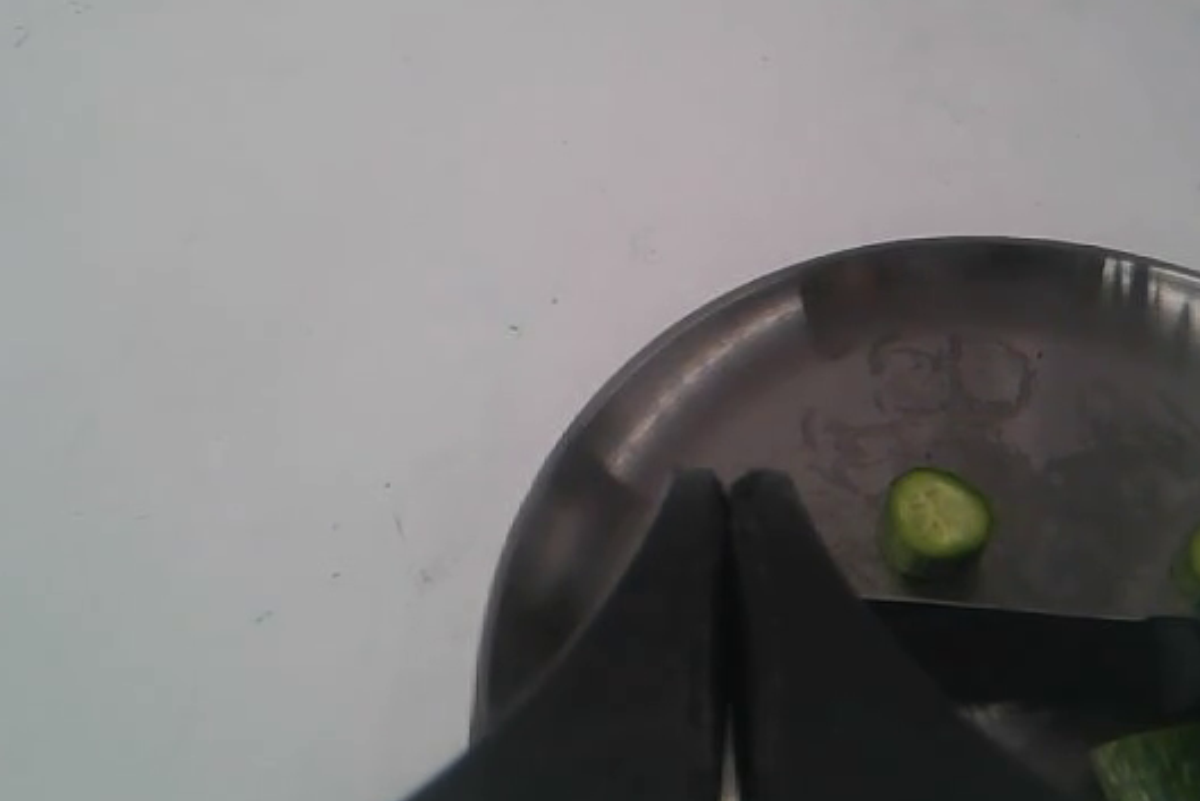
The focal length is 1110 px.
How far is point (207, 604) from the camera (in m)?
0.249
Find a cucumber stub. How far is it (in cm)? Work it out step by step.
Position in the image: (935, 513)
Edge pixels: (921, 580), (947, 475)
Apparent span = sqrt((947 - 921)^2 + (580 - 475)^2) = 108 px
True span: about 2.6 cm
Depth = focal length * true span / apparent span = 1110 * 2.6 / 108 = 26.7 cm
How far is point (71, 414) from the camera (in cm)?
28.9
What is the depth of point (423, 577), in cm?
25.5
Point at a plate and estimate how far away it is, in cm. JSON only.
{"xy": [1121, 395], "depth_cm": 30.1}
